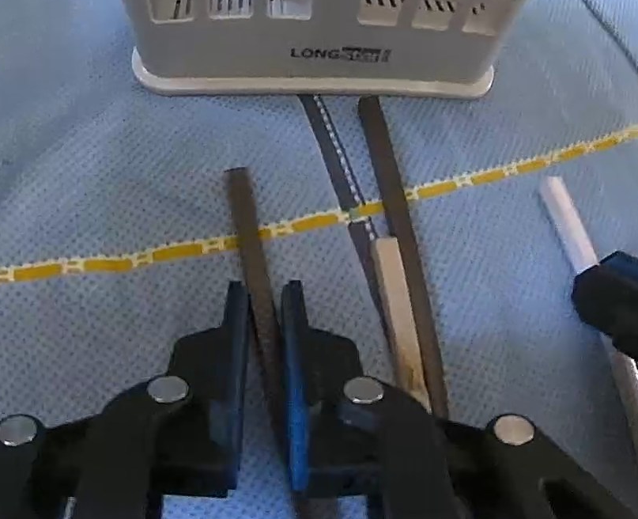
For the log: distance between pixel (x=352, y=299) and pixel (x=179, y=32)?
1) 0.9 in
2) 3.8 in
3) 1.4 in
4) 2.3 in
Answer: 2) 3.8 in
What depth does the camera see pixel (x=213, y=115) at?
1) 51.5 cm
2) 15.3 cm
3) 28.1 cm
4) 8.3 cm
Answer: 2) 15.3 cm
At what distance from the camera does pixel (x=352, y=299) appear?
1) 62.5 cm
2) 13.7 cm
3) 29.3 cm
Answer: 2) 13.7 cm
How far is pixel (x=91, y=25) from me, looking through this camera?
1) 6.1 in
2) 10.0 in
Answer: 1) 6.1 in
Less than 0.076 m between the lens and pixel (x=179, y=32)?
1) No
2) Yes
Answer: 1) No
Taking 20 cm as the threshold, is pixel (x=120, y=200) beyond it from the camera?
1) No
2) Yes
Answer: 1) No
